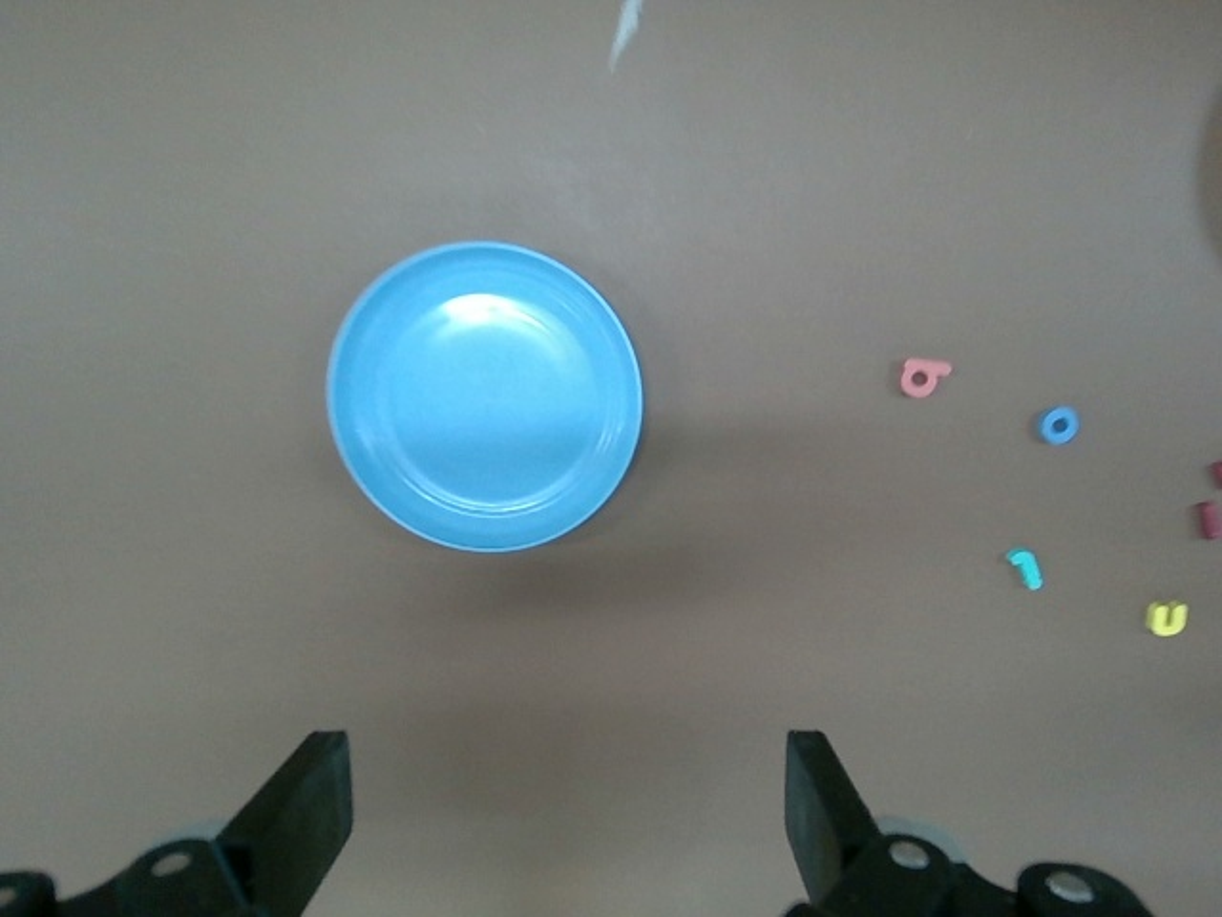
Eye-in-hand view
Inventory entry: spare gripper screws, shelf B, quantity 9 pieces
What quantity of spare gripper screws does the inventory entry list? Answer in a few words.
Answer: 9 pieces
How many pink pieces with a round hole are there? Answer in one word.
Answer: One
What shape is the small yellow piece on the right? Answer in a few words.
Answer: Like a letter U
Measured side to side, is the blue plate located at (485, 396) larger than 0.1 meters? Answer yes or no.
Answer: yes
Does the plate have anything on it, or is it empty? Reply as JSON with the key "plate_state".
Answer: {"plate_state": "empty"}
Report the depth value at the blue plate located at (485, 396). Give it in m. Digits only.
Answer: 0.485
